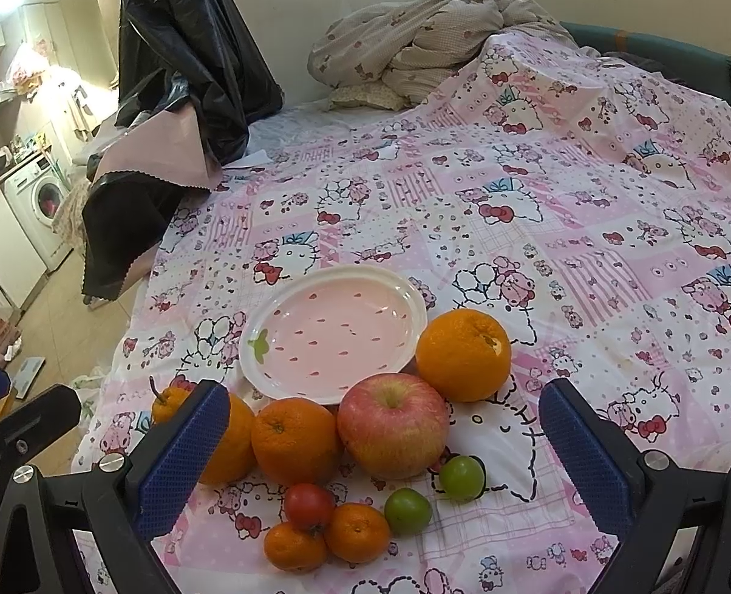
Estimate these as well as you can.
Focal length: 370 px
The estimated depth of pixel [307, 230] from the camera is 23.2 inches.
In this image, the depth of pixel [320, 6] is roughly 50.1 inches.
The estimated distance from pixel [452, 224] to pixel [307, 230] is 9.1 inches.
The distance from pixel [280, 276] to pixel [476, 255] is 10.2 inches.
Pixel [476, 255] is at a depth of 17.6 inches.
